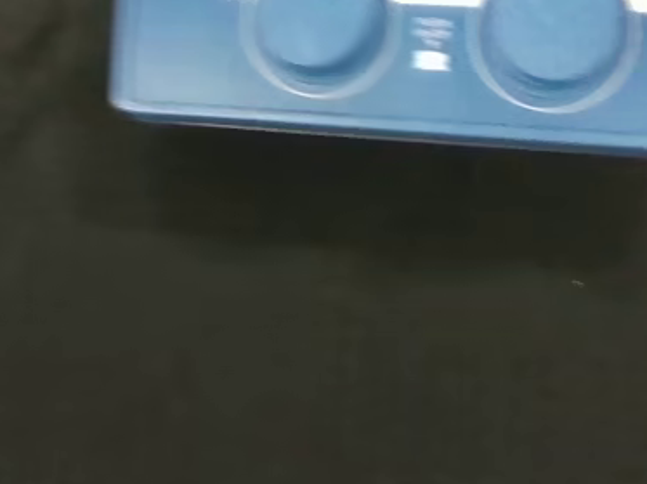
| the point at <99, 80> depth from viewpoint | 33.4 centimetres |
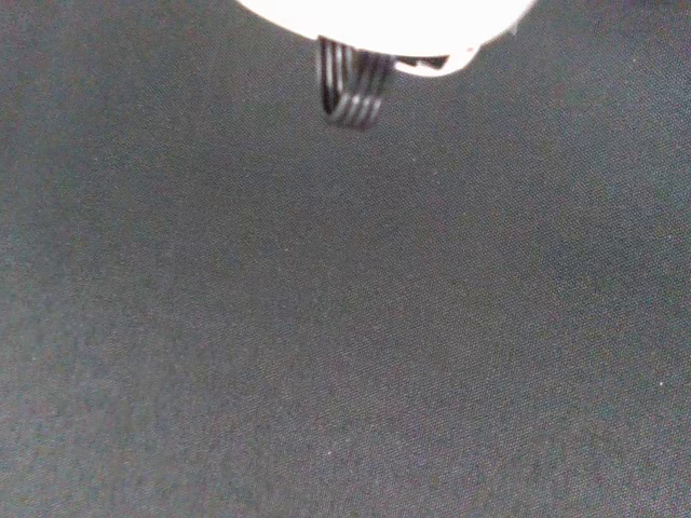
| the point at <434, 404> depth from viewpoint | 19.6 centimetres |
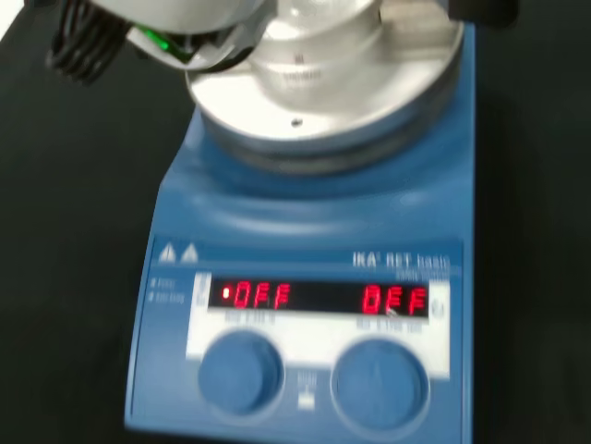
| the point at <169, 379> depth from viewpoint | 26.1 centimetres |
